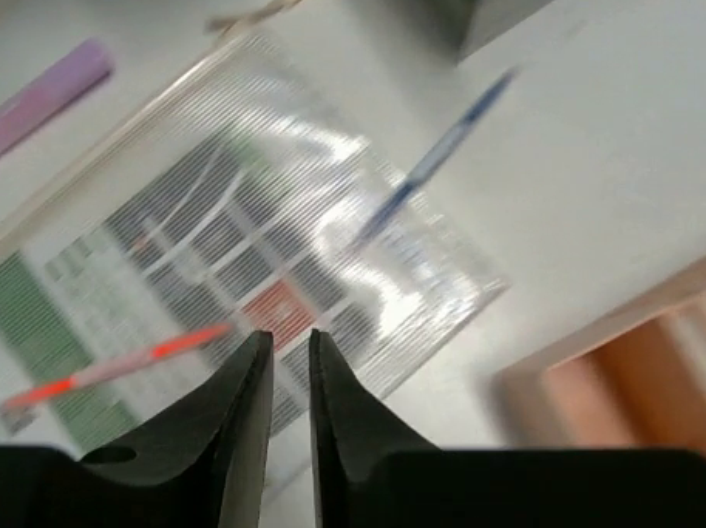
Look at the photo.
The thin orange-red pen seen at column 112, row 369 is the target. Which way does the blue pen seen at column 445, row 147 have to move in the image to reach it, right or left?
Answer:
left
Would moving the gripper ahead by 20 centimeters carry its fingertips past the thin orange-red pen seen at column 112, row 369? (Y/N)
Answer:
Y.
